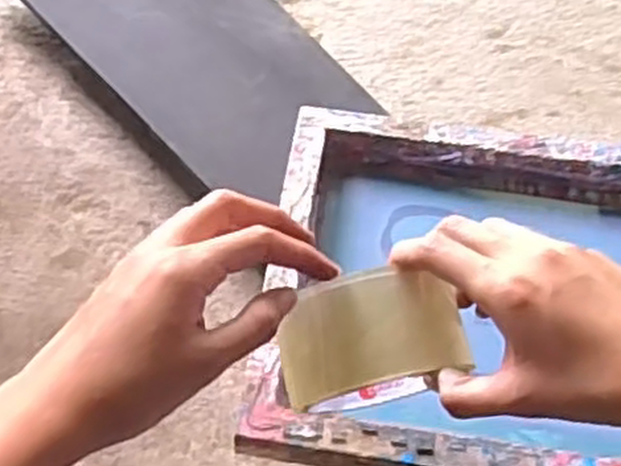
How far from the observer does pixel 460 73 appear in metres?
1.025

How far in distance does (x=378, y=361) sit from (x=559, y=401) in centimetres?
7.9

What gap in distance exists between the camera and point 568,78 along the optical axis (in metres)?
1.023

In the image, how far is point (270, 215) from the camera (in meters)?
0.380

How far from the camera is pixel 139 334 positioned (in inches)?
12.54

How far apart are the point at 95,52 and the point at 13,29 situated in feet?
0.602

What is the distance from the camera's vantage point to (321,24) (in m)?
1.068

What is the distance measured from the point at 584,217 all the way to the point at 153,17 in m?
0.523

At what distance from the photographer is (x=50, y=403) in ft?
0.988

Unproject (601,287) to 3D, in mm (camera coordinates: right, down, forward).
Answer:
(116, 21, 346)

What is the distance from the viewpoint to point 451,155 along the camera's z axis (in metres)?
0.840

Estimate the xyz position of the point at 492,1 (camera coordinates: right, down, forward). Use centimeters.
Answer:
(23.8, -30.4, 111.1)

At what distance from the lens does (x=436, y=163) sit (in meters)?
0.842

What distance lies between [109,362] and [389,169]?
0.562 meters

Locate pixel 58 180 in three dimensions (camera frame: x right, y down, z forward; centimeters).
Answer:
(-27.5, -5.8, 91.8)

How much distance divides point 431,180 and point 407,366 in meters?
0.487

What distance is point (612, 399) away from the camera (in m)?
0.331

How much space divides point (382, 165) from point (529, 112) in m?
0.248
